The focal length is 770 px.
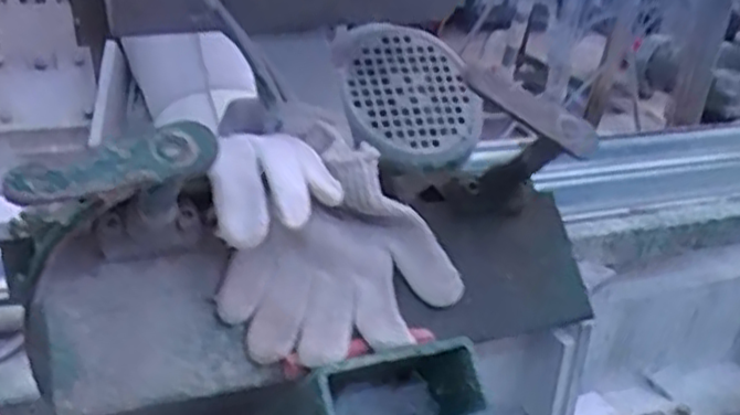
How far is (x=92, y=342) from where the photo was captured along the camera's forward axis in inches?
16.80

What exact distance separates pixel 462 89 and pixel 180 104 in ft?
2.221

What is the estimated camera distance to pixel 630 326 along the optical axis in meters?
1.381

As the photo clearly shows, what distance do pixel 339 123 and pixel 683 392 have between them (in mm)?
1172

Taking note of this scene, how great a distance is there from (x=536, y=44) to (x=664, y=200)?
4.635 feet

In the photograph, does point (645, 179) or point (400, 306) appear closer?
point (400, 306)

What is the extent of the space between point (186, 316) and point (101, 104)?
2.981 ft

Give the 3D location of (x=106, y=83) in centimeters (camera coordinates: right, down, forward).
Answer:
(-43.0, -20.3, 126.4)

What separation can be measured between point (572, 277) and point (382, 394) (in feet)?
0.529

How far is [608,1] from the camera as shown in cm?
186.1

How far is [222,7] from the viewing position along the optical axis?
492 millimetres

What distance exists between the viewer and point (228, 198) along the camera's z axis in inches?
16.89

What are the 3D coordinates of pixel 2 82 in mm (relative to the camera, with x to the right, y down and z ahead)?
(-604, -206, 1274)

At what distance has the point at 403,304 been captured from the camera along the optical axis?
19.58 inches

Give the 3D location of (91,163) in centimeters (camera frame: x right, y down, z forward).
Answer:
(-12.6, -2.0, 34.9)

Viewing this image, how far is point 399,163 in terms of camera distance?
0.610 metres

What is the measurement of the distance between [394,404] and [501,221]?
0.488ft

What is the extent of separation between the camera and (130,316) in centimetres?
43.8

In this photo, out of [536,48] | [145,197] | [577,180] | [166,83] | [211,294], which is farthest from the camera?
[536,48]

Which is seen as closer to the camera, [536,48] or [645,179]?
[645,179]

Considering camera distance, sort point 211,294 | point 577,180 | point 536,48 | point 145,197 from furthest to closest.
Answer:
point 536,48
point 577,180
point 211,294
point 145,197

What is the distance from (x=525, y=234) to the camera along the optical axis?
21.80 inches

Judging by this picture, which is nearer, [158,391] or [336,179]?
[158,391]
